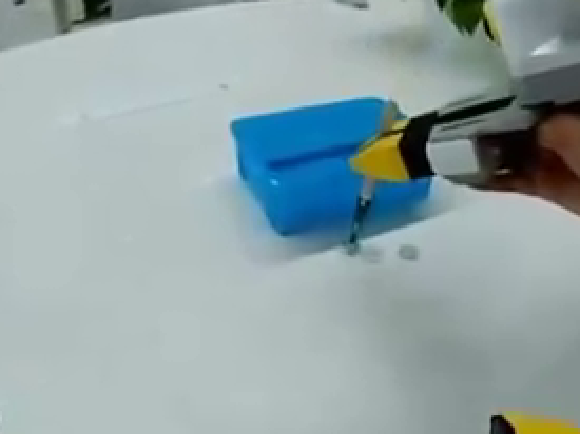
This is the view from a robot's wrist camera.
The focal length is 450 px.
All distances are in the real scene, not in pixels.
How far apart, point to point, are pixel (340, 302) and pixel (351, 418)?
roughly 91 mm
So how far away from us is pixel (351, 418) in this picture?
Estimated at 245 mm.
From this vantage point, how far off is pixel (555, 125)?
It's about 210 mm away.
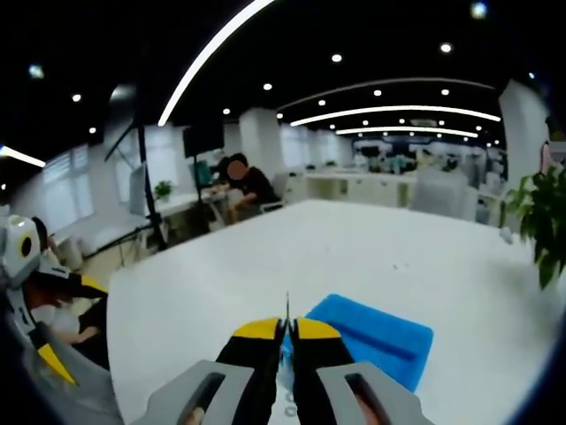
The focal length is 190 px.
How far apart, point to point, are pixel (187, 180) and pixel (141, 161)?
roughly 3475 mm
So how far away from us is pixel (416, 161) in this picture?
Estimated at 3521 mm.
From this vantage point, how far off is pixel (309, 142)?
It's about 5050 mm away.
